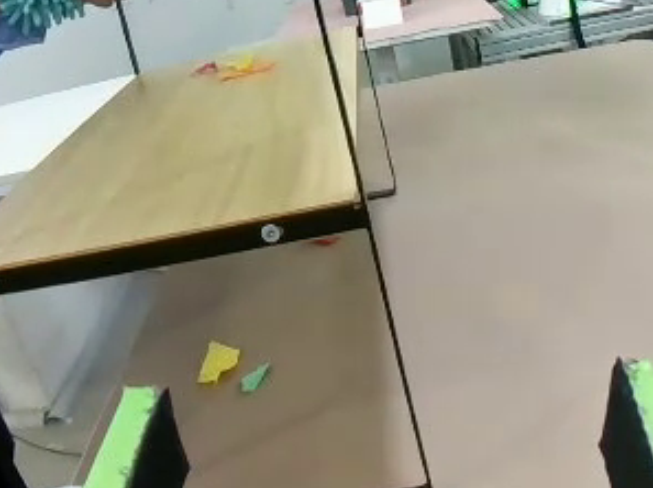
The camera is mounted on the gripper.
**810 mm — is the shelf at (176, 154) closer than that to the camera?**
yep

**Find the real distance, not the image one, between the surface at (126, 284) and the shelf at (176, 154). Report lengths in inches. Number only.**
94.9

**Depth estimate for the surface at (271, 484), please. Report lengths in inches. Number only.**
16.0

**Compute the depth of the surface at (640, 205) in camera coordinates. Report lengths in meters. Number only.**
0.598

